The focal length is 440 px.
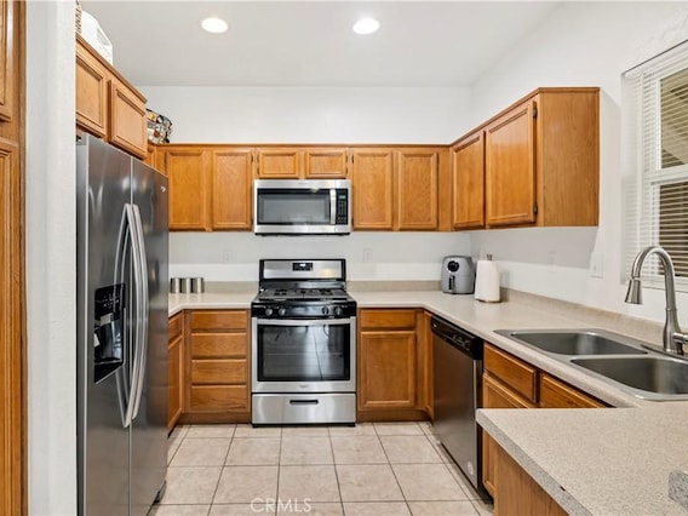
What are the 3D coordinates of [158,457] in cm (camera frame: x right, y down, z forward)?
(-92, 99, 221)

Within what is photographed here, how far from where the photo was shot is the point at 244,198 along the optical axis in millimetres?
3597

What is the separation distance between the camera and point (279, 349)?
3232 mm

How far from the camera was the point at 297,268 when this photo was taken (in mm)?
3860

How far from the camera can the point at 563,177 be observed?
2.22 meters

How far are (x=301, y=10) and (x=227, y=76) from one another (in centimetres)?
126

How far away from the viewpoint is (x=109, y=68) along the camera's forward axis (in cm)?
192

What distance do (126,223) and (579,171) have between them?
83.5 inches

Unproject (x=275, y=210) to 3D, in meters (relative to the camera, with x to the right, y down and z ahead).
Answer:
(-0.54, -0.38, 3.52)

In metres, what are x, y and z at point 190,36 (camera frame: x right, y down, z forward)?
(-1.01, -1.46, 2.95)

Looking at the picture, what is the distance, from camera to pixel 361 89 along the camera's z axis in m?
3.91

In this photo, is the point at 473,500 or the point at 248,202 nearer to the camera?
the point at 473,500

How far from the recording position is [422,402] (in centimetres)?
326

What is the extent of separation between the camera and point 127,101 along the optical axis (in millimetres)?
2153

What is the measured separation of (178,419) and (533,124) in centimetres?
303

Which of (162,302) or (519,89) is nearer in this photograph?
(162,302)

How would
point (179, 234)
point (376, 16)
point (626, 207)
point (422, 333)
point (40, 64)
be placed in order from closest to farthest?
point (40, 64) → point (626, 207) → point (376, 16) → point (422, 333) → point (179, 234)

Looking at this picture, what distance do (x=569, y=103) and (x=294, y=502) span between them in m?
2.45

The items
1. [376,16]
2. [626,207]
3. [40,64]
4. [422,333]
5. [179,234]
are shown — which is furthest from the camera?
[179,234]

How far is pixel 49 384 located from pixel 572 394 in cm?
160

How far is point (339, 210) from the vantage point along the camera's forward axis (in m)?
3.54

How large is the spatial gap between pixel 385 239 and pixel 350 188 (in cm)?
66

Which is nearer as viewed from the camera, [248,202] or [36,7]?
[36,7]
